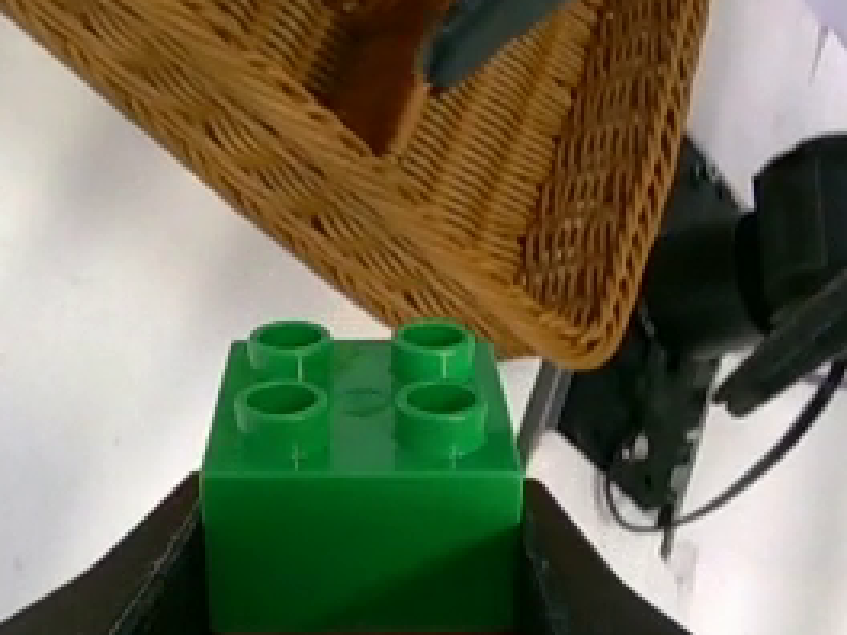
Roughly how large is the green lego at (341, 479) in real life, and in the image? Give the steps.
Physical size ≈ 3.0 cm
Edge pixels: (203, 479), (521, 479)
Size in pixels = 521 − 203 = 318 px
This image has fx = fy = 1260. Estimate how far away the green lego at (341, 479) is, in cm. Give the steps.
Distance from the camera = focal length × physical size ÷ size in pixels = 1260 × 3.0 ÷ 318 = 11.9 cm
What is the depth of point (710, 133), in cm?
67.7
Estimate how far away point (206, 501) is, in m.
0.12
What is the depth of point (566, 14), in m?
0.60
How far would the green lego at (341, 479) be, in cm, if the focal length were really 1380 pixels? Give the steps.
Distance from the camera = focal length × physical size ÷ size in pixels = 1380 × 3.0 ÷ 318 = 13.0 cm
